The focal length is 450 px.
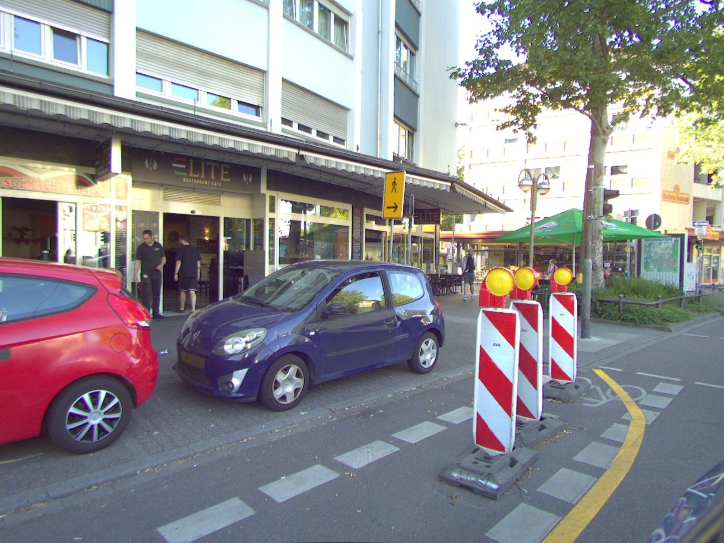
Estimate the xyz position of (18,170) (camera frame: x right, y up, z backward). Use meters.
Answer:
(-5.92, 1.67, -7.46)

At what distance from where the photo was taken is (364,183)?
13.5 m

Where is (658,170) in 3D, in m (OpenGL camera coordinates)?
(19.12, 6.27, -29.91)

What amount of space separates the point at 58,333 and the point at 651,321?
38.3 ft

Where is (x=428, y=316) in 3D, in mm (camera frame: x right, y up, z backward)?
(884, -585, -6097)

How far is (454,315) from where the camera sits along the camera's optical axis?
11.6m

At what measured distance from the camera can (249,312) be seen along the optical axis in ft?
15.1

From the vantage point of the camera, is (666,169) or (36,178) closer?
(36,178)

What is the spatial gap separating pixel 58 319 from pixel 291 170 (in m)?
8.75

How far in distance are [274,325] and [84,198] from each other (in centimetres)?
610

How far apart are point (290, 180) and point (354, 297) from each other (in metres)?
5.59

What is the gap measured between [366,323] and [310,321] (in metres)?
0.85

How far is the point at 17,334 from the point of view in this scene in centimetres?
303

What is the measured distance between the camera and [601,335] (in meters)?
9.32

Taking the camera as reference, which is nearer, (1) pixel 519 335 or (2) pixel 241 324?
(2) pixel 241 324

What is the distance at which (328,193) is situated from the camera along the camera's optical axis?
1290cm

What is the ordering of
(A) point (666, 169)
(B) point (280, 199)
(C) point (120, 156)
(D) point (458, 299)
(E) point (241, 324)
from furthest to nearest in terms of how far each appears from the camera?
(A) point (666, 169), (D) point (458, 299), (B) point (280, 199), (C) point (120, 156), (E) point (241, 324)

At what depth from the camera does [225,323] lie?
450 cm

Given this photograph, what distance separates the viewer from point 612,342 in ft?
28.0

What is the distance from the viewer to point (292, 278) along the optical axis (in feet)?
17.6

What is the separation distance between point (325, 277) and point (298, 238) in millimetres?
15296

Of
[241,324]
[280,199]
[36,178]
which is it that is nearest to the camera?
[241,324]
